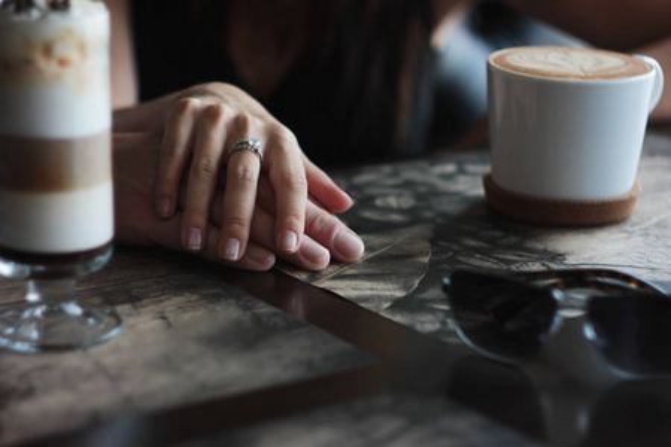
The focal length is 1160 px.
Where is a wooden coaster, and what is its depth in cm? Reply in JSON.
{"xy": [559, 207], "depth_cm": 65.7}
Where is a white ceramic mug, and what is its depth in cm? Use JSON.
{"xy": [568, 131], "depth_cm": 64.4}
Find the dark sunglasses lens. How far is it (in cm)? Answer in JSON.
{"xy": [501, 315], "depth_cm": 50.5}
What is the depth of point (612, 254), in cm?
61.9
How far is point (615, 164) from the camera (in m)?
0.655
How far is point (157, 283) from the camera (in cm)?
57.3
